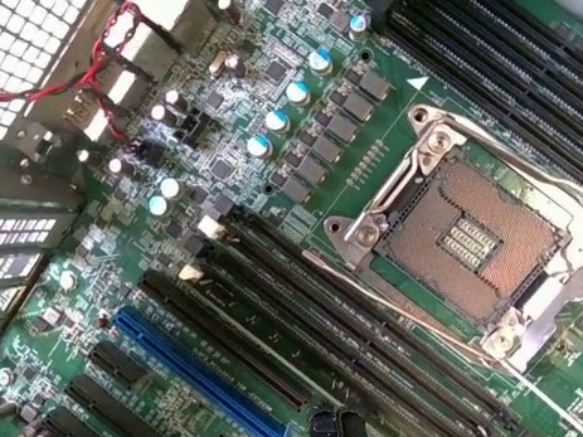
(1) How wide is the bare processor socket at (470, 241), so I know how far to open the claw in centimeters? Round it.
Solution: 6 centimeters
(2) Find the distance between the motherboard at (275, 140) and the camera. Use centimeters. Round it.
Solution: 21 centimeters
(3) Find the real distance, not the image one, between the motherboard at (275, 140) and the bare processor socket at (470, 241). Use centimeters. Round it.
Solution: 9 centimeters
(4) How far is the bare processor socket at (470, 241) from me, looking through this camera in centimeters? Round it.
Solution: 20 centimeters
